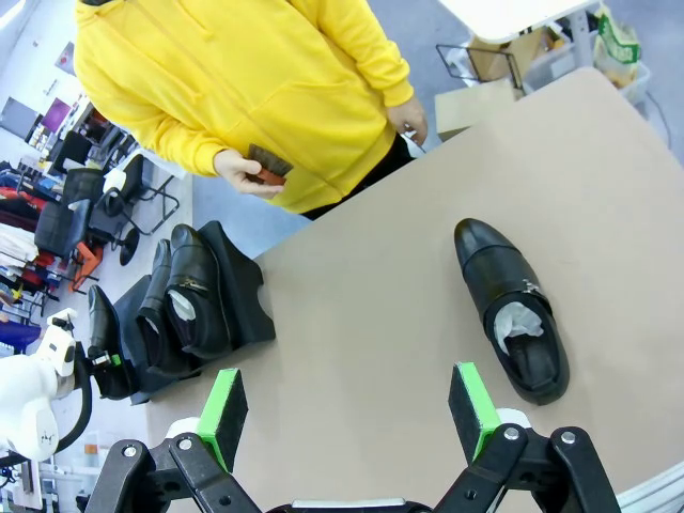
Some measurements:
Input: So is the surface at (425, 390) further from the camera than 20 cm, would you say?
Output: yep
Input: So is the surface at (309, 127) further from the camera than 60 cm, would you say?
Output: yep
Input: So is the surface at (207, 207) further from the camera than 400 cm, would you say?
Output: nope
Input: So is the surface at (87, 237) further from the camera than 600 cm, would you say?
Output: nope
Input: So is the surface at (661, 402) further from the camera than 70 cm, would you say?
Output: nope
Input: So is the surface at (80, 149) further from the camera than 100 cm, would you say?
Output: yep
